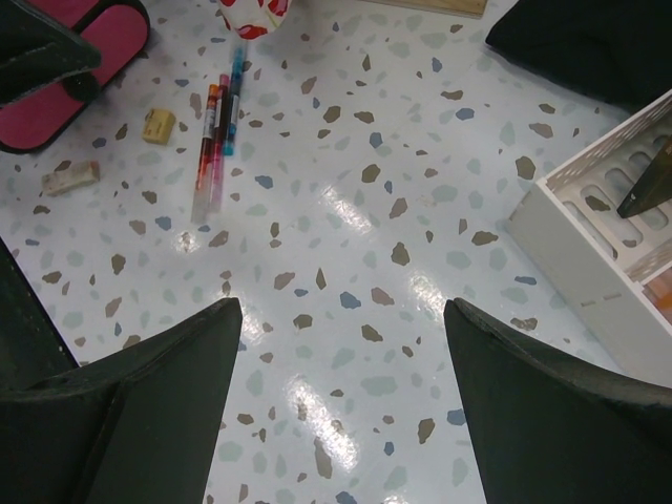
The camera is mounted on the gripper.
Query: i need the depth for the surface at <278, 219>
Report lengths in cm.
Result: 36.7
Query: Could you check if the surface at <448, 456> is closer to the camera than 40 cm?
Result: yes
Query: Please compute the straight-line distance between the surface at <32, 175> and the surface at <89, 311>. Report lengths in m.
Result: 0.166
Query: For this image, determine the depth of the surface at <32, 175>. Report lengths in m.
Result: 0.420
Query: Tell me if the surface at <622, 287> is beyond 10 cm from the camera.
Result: yes
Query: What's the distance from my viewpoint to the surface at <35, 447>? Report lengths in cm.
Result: 5.4
